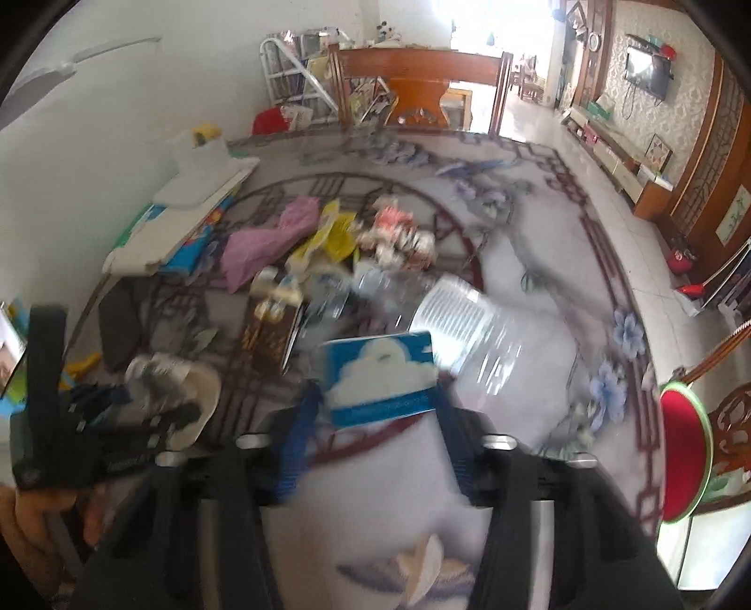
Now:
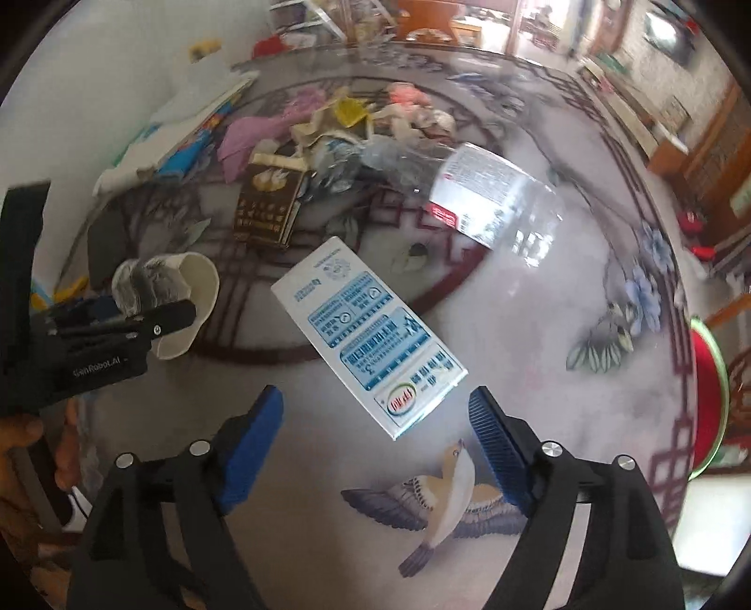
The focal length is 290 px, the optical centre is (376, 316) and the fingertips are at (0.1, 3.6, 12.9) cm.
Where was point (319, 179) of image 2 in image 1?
[313, 309]
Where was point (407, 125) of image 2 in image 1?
[391, 253]
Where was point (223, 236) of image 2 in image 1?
[230, 350]
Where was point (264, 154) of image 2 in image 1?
[263, 286]
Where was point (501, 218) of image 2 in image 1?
[467, 352]
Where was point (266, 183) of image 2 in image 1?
[267, 313]
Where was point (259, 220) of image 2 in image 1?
[262, 345]
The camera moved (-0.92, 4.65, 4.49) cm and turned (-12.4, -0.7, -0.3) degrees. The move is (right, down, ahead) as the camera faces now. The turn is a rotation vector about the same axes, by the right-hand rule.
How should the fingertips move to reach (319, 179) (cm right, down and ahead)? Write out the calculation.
Same point in image 1: (313, 309)
Lens distortion: too large to triangulate
Depth ≈ 20.6 cm
Right of the camera ≈ -4.5 cm
Down from the camera ≈ -10.7 cm
Offset = (right, down, depth) - fingertips = (-4.5, -10.7, 20.6) - (0.1, 3.6, 12.9) = (-4.6, -14.3, 7.7) cm
Between the fingers? no
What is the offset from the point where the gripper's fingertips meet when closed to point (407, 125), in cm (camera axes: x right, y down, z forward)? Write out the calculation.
Same point in image 1: (391, 253)
Lens distortion: too large to triangulate
Depth ≈ 21.3 cm
Right of the camera ≈ 2.8 cm
Down from the camera ≈ -16.7 cm
Offset = (right, down, depth) - fingertips = (2.8, -16.7, 21.3) - (0.1, 3.6, 12.9) = (2.7, -20.3, 8.4) cm
Between the fingers? no
